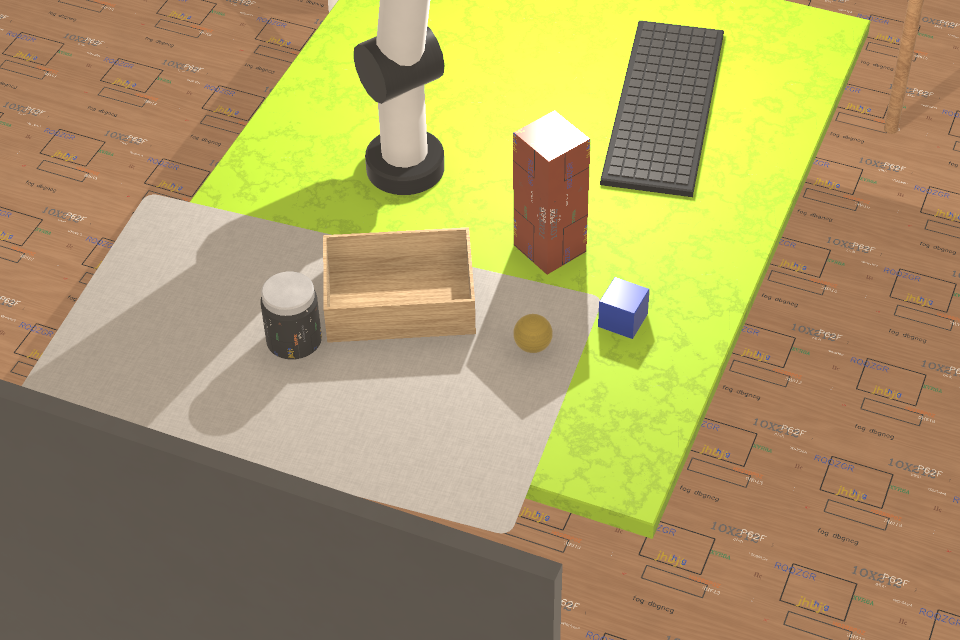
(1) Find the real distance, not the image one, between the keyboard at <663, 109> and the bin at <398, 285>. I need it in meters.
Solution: 0.50 meters.
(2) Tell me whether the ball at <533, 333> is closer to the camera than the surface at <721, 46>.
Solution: Yes.
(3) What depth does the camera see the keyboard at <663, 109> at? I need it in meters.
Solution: 2.69 meters.
